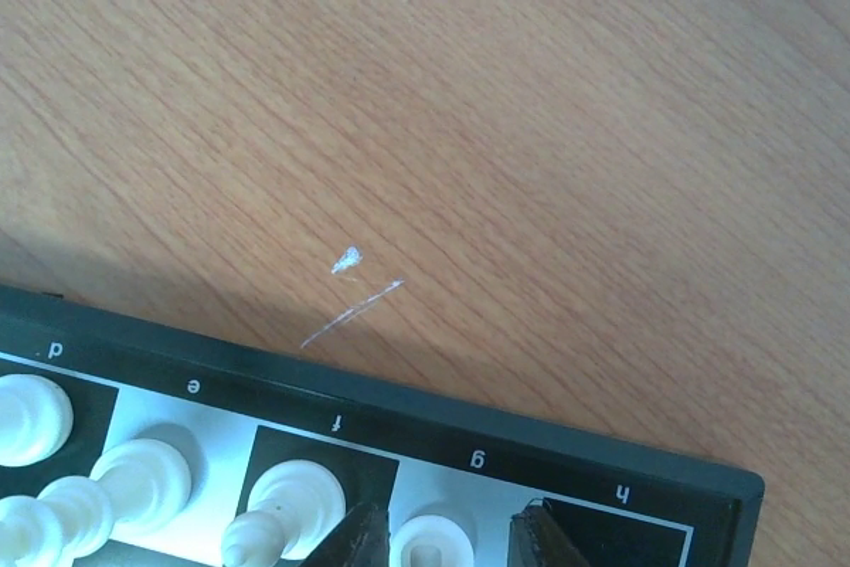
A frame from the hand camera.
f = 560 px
To get my fingers lined up with the white pawn at column 138, row 488, which way and how far do I move sideways? Use centimetres.

6 centimeters to the left.

How deep is the white pawn at column 138, row 488 relative to the fingertips, in the gripper's pointing direction? Use centimetres.

1 centimeter.

